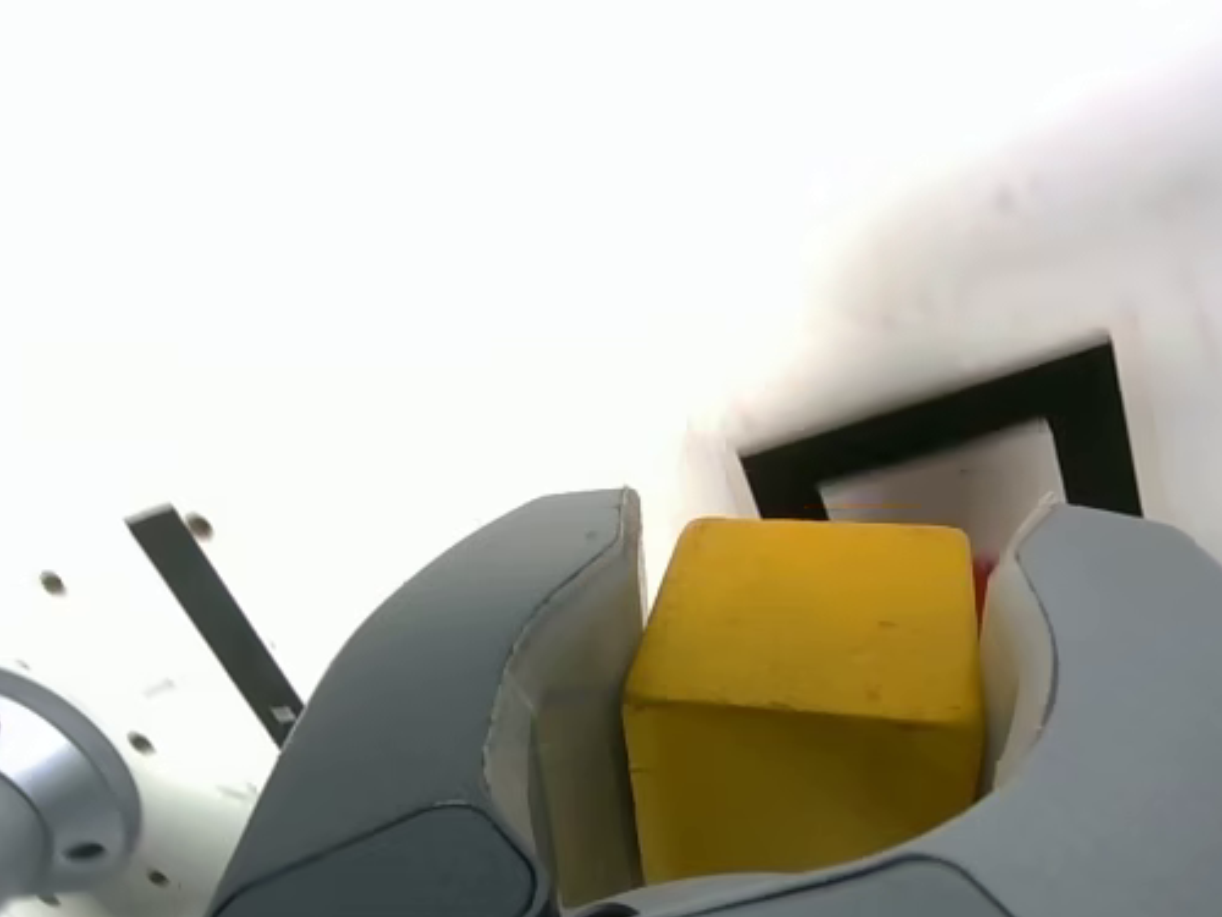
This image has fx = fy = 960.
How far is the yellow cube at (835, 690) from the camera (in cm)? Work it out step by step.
True size ≈ 3.9 cm
Edges: (625, 704), (979, 682)
Size in the image = sqrt((979 - 625)^2 + (704 - 682)^2) = 355 px
Distance from the camera = focal length * true size / size in the image = 960 * 3.9 / 355 = 10.5 cm
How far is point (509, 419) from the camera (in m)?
0.266
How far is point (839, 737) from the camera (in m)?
0.103
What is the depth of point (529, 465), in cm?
27.2
